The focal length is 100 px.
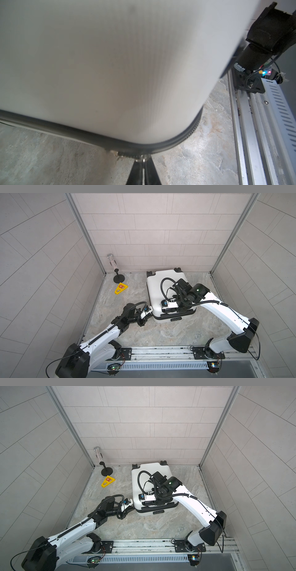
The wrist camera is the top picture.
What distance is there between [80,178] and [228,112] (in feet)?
1.136

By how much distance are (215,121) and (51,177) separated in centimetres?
35.1

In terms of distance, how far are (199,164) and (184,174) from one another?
0.035 metres

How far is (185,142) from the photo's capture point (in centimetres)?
22.1

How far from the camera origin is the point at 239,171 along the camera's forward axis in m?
0.193

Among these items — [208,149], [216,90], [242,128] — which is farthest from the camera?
[216,90]

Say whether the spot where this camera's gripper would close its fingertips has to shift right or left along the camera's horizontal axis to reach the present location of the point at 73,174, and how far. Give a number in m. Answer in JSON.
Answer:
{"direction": "left", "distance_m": 0.130}

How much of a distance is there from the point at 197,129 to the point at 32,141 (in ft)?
1.185

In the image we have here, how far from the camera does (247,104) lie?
270mm

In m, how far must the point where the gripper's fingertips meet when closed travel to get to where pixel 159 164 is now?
0.129

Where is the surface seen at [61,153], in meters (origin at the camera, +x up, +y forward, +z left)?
(-0.109, 0.207, 0.167)

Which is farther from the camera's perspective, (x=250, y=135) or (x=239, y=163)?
(x=250, y=135)

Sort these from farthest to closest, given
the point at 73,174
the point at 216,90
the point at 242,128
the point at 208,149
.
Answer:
the point at 216,90 > the point at 242,128 > the point at 208,149 > the point at 73,174

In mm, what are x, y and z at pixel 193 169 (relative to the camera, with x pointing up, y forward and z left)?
(-131, 194, -91)

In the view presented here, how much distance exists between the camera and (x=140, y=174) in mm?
67

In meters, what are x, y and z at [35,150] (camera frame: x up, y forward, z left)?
(-0.106, 0.209, 0.223)

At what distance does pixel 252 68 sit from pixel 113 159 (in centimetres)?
43.7

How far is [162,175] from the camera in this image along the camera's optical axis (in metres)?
0.188

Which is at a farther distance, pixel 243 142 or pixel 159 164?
pixel 243 142

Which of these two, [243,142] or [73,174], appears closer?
[73,174]

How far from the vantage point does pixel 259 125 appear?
239 millimetres

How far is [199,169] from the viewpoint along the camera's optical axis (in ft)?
0.639

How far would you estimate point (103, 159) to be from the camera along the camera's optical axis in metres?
0.200

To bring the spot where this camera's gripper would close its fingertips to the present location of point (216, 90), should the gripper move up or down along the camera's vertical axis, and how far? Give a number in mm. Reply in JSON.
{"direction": "up", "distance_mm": 60}

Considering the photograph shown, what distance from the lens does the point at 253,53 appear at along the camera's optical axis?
28.5cm

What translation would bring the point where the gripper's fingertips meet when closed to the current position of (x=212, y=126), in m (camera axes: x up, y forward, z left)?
(-0.019, 0.144, -0.155)

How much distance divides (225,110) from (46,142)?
1.377 feet
